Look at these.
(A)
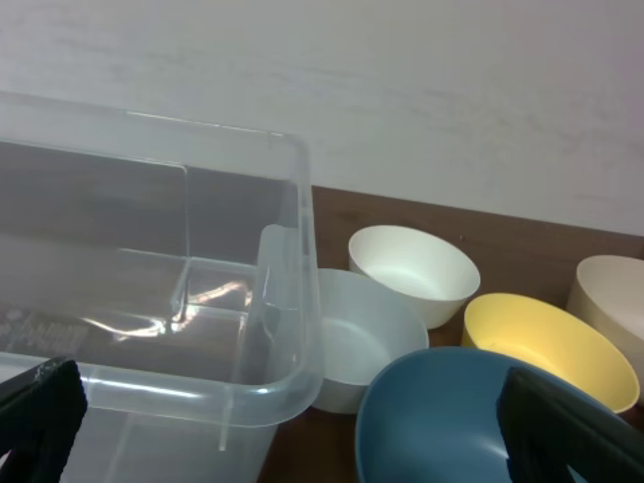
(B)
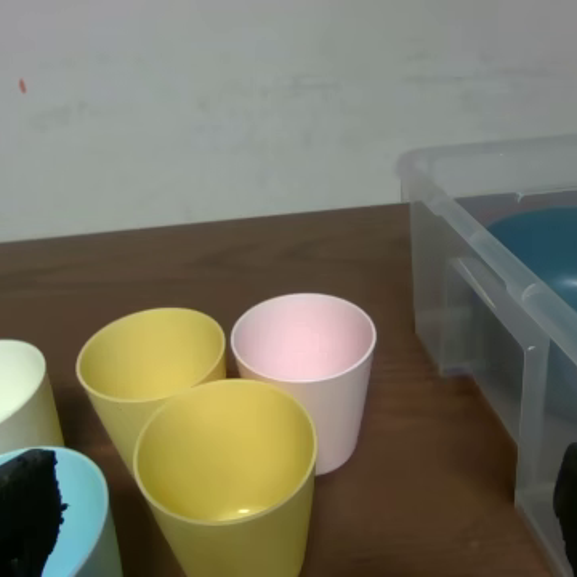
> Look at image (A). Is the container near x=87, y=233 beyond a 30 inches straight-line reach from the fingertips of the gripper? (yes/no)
no
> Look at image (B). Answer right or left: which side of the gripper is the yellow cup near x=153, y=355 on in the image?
left
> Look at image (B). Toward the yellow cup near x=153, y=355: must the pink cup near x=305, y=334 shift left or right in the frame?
left
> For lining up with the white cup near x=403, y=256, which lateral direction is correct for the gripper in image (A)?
right
